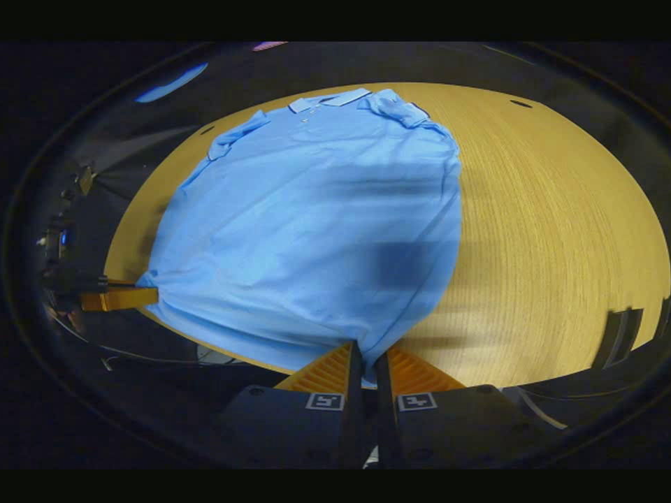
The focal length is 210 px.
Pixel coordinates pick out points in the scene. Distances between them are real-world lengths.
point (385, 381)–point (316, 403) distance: 4.2 centimeters
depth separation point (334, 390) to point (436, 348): 6.0 centimeters
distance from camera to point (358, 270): 17.1 centimeters
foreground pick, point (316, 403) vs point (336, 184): Point (316, 403)
